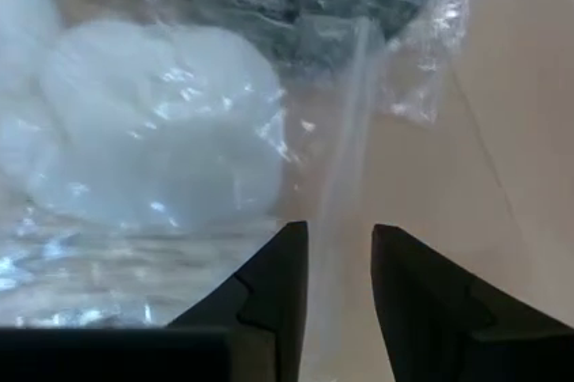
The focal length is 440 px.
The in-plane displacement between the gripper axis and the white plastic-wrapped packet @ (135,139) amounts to 4.7 cm to the left and 2.6 cm up.
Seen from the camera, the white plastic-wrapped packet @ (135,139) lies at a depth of 9.8 cm.
